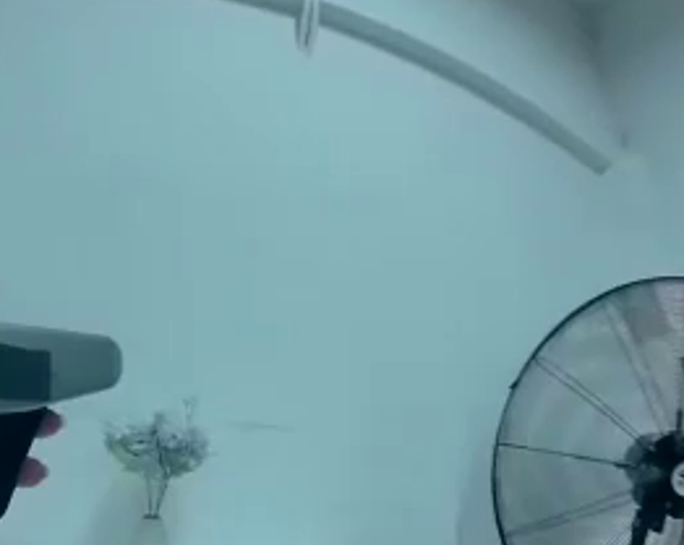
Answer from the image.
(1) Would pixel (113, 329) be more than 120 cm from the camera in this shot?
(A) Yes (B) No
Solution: B
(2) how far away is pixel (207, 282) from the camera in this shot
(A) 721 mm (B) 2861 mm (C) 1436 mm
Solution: A
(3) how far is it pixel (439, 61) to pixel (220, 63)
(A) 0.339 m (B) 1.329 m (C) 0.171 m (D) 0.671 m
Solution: D
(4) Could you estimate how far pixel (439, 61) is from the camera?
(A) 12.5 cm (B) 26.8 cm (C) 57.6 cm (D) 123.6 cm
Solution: D
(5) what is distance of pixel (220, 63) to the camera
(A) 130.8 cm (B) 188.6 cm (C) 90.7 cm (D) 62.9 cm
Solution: C
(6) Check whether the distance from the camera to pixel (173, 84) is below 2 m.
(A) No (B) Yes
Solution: B
